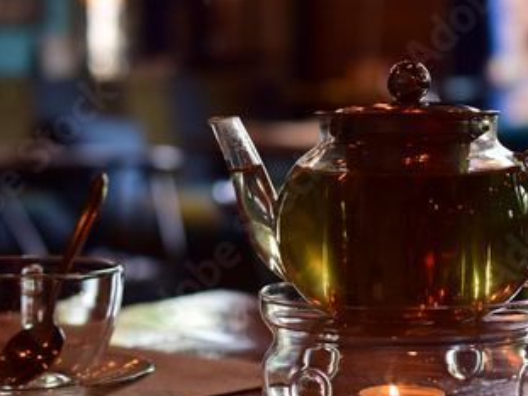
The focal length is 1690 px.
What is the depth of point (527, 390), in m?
0.795
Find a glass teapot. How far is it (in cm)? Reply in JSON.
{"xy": [413, 208], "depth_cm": 77.3}
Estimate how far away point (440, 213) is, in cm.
77.5
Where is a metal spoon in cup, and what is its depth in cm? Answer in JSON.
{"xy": [46, 330], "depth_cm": 87.4}
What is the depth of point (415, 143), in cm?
78.4
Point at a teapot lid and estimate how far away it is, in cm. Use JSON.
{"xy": [410, 113], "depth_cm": 77.4}
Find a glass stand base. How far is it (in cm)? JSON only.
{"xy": [404, 379], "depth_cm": 80.9}
